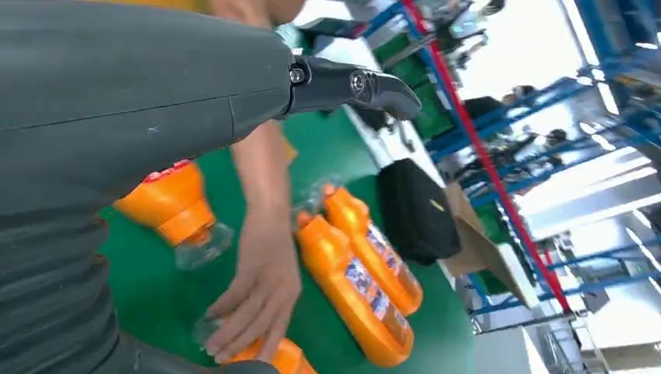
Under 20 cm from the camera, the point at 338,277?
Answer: no
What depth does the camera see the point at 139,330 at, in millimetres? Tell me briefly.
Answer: The point at 139,330 sits 302 mm from the camera.
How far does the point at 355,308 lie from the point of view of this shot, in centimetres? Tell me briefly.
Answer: The point at 355,308 appears at a camera distance of 49.6 cm.
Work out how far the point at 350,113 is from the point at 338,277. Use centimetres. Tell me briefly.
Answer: The real-world distance between the point at 350,113 and the point at 338,277 is approximately 55.6 cm.
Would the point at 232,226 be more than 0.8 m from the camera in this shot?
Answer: no
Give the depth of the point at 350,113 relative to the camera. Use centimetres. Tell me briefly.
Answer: The point at 350,113 has a depth from the camera of 92.7 cm.
